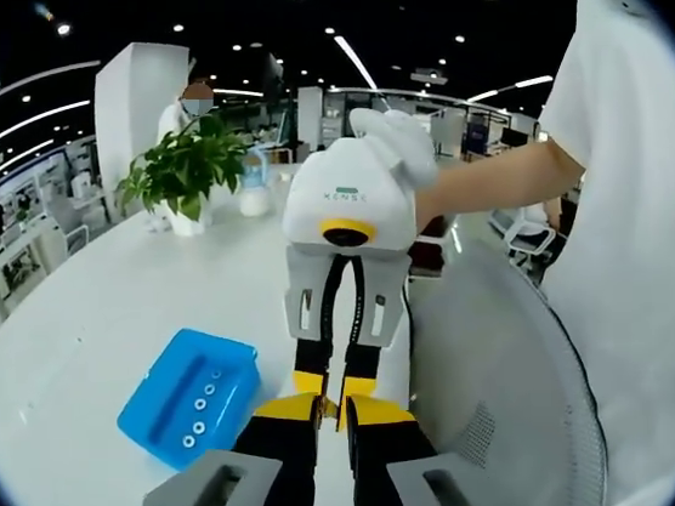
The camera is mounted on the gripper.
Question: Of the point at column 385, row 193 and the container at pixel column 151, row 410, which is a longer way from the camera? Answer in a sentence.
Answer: That would be the container at pixel column 151, row 410.

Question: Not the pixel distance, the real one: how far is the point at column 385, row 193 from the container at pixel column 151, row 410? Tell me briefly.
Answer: Roughly 13 inches.

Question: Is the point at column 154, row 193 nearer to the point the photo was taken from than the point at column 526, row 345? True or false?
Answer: False.

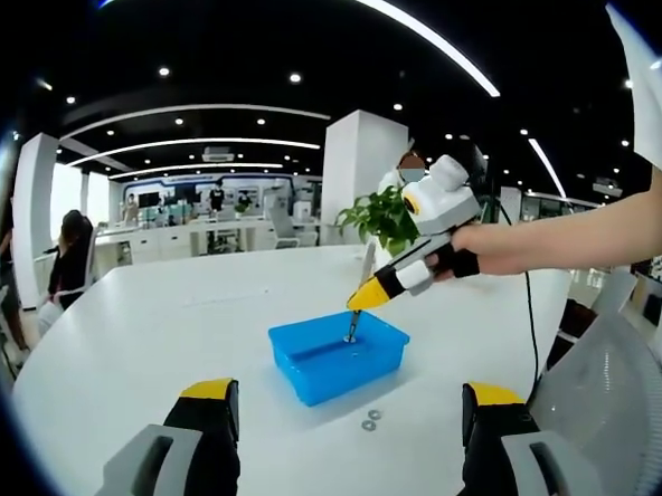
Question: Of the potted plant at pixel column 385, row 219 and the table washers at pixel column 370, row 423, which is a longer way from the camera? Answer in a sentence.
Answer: That would be the potted plant.

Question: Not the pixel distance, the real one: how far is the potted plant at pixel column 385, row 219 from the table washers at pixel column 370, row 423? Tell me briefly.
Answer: Roughly 25 inches.

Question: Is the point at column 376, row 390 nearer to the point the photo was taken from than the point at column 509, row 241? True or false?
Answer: False.

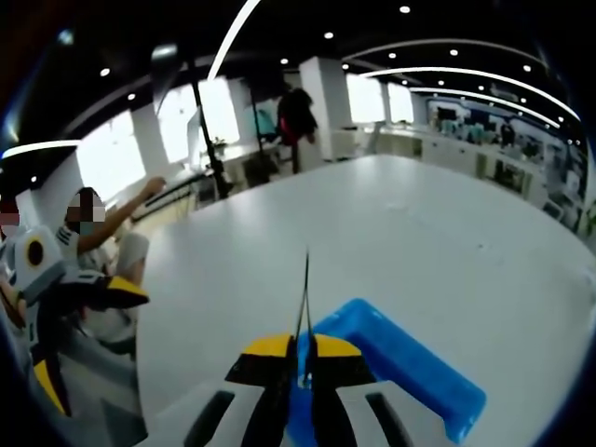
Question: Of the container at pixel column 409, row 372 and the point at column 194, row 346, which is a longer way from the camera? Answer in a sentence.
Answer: That would be the point at column 194, row 346.

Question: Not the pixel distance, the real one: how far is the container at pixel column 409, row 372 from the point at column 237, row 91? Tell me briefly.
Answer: Roughly 171 inches.

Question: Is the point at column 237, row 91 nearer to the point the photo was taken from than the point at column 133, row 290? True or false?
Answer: False.

